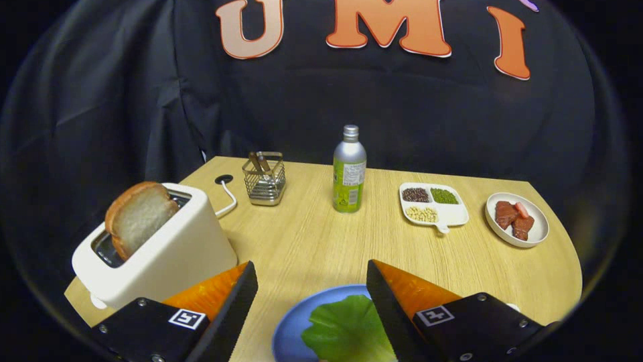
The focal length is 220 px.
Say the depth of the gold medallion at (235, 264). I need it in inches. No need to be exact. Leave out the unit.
not visible
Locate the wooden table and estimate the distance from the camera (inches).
(306, 241), 15 inches
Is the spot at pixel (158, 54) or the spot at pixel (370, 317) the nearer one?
spot at pixel (370, 317)
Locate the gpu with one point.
no gpu in view
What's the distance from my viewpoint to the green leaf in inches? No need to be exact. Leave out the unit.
8
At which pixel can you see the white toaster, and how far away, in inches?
(166, 255), 6 inches
